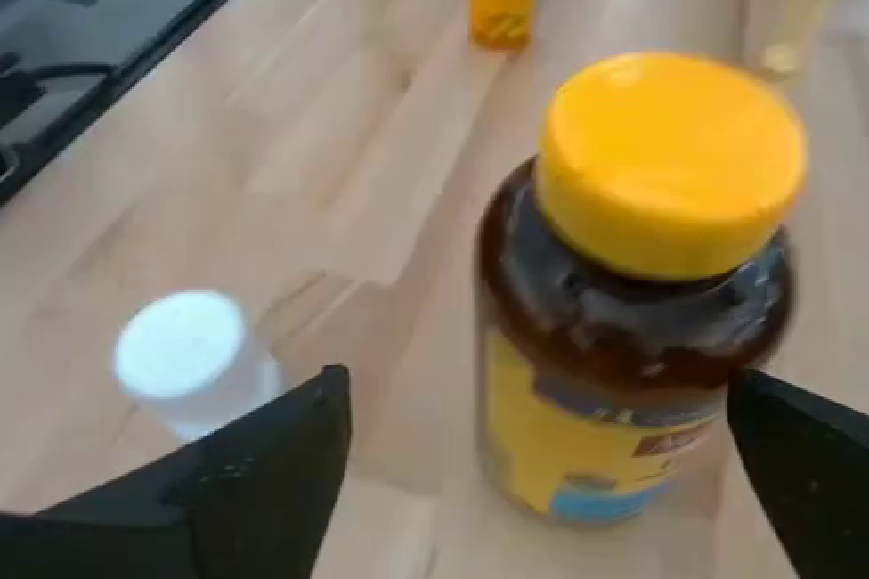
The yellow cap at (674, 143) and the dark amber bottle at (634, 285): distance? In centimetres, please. I get 2.6 cm.
